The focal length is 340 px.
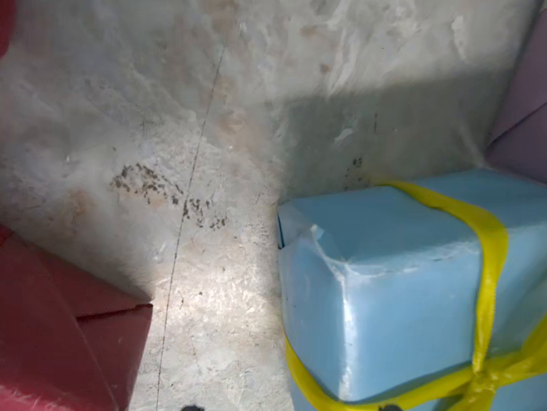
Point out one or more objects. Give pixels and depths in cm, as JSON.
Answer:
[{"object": "yellow ribbon bow", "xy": [483, 376], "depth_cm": 14.4}]

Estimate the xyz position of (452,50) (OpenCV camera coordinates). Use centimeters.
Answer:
(10.3, -8.2, 19.4)

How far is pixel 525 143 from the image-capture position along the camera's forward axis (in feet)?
0.621

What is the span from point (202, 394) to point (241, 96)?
17.1cm

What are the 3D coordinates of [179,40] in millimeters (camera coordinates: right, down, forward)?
(-43, -70, 163)

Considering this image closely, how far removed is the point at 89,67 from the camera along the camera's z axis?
0.158m

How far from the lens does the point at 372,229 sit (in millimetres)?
139

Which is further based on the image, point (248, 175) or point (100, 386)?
point (248, 175)

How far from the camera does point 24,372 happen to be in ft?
0.354

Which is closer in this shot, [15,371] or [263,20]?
[15,371]

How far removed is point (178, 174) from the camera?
17.8cm

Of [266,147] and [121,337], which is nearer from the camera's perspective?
[121,337]

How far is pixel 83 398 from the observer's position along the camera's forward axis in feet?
0.375

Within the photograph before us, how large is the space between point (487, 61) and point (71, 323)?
248mm

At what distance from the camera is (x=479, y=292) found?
5.28 inches

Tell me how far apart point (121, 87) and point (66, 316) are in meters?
0.096

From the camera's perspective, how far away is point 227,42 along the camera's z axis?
0.549 feet

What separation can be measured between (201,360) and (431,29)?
22.4 centimetres
